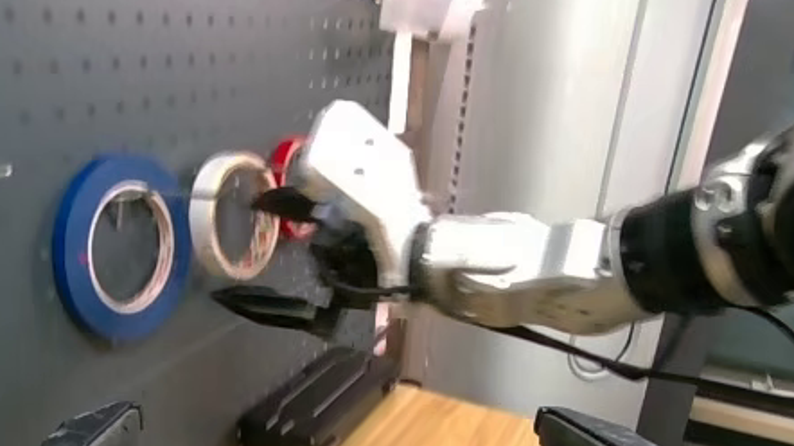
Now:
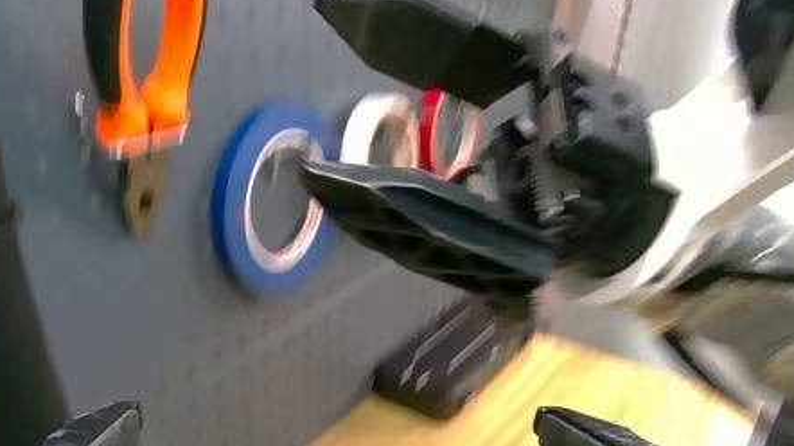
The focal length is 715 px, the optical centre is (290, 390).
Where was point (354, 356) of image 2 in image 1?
[216, 408]
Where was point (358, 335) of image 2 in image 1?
[220, 385]
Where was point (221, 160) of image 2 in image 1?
[60, 207]
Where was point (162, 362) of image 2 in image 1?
[4, 408]
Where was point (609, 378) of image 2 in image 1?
[466, 420]
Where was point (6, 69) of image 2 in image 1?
out of view
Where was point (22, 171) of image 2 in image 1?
out of view
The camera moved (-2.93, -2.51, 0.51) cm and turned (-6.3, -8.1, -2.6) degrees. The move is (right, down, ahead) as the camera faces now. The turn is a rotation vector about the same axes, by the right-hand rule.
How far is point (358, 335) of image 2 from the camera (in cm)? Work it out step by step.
Match in image 1: (220, 385)
Lens distortion: small
With the camera's turn undone = (220, 385) rotated by (6.3, 8.1, 2.6) degrees = (323, 305)
Parallax in x = 323 - 358 = -35 px
Pixels from centre = 323 - 290 = 33 px
Depth = (focal length * move right - pixels from centre * move ahead) / parallax = (715 * (-2.93) - 33 * 0.51) / (-35) = (-2094.95 - 16.83) / (-35) = -2111.78 / (-35) = 60.3 cm
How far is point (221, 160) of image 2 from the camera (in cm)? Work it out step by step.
Match in image 1: (60, 207)
Lens distortion: small
With the camera's turn undone = (60, 207) rotated by (6.3, 8.1, 2.6) degrees = (172, 120)
Parallax in x = 172 - 221 = -49 px
Pixels from centre = 172 - 290 = -118 px
Depth = (focal length * move right - pixels from centre * move ahead) / parallax = (715 * (-2.93) - (-118) * 0.51) / (-49) = (-2094.95 - (-60.18)) / (-49) = -2034.77 / (-49) = 41.5 cm
